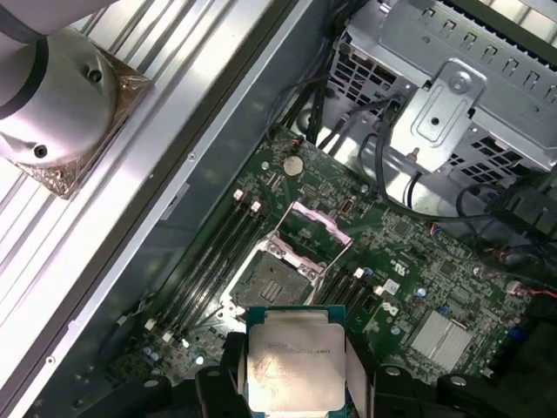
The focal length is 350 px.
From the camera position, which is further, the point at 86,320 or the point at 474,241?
the point at 474,241

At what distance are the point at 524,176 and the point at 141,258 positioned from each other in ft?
1.028

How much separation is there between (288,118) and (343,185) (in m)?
0.093

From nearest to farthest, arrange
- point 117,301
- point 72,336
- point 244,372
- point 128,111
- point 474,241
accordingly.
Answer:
1. point 244,372
2. point 72,336
3. point 117,301
4. point 474,241
5. point 128,111

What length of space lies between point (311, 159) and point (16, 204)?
0.323 meters

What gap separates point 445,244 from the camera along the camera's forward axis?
1.105 ft

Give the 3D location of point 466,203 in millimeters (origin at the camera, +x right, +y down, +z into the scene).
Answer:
(195, -10, 352)

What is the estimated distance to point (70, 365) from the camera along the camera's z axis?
0.244 meters

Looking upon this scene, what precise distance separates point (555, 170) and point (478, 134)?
61 mm

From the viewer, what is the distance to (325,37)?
0.326 meters

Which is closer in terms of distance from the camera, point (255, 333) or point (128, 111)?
point (255, 333)

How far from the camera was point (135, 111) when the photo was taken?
377 millimetres

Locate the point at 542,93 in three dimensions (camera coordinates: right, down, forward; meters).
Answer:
(0.205, -0.092, 0.263)

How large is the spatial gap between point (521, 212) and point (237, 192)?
0.774 feet

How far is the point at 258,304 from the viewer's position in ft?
1.090

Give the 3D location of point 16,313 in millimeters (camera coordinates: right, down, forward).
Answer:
(-276, 107, 363)

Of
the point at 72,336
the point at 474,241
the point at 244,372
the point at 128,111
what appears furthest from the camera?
the point at 128,111

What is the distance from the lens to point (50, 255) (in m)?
0.368

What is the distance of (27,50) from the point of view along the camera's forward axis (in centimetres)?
26.8

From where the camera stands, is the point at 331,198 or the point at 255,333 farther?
the point at 331,198

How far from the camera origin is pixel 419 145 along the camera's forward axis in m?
0.263

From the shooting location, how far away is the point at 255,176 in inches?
13.61

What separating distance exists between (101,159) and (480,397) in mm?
389
